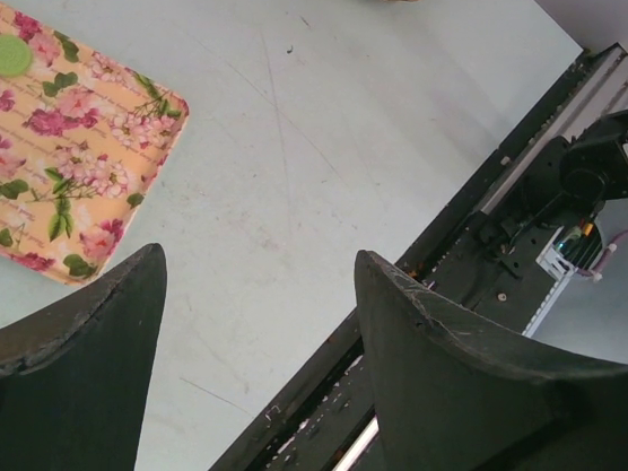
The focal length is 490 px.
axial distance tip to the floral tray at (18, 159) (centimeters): 23.3
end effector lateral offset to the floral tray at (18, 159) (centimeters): left 22.2
